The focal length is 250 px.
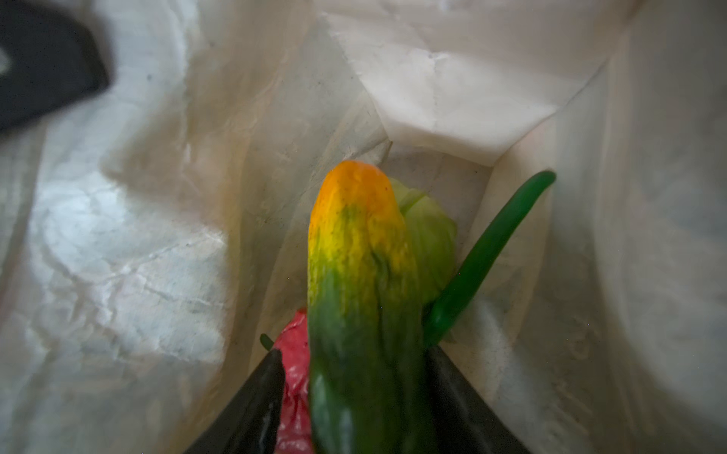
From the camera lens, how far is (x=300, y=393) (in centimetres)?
11.1

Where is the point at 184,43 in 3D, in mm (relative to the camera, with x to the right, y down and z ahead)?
(-46, -44, 69)

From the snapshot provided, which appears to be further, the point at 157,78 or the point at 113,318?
the point at 113,318

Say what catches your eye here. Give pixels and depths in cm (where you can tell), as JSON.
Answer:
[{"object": "thin dark green stalk", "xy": [491, 252]}, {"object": "red toy fruit", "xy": [292, 354], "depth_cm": 12.2}, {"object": "long glossy toy vegetable", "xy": [362, 275], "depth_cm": 8.6}]

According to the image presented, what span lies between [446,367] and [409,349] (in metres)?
0.012

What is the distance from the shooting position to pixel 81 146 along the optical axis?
0.228ft

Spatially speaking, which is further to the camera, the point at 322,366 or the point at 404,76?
the point at 404,76

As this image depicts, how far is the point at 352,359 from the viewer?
78 mm

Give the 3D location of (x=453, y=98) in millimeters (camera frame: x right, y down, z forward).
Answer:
(42, -46, 108)

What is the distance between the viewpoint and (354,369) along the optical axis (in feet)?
0.252

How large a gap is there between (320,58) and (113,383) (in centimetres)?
14.3

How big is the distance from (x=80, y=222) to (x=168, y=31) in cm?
5.7

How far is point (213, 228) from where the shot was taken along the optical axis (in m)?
0.104

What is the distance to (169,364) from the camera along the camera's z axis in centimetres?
11.2

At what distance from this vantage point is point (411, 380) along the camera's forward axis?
0.080 meters

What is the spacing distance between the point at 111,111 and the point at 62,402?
0.092 meters

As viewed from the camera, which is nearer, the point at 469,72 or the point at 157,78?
the point at 157,78

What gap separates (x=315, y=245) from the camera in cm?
9.6
